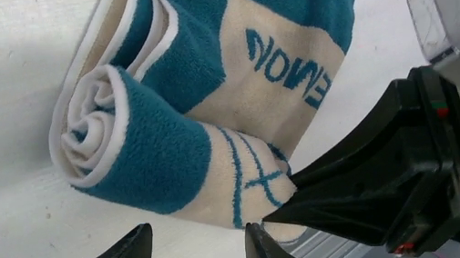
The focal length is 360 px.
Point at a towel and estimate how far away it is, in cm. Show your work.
Position in the image: (254, 74)
Opposite edges: (88, 29), (314, 113)
Size in pixels = √((314 − 88)² + (113 − 29)²) = 241 px
Real size ≈ 17.3 cm
Depth = focal length × real size / size in pixels = 360 × 17.3 / 241 = 25.8 cm
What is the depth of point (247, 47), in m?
0.243
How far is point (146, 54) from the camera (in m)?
0.203
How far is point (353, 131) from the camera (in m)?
0.205
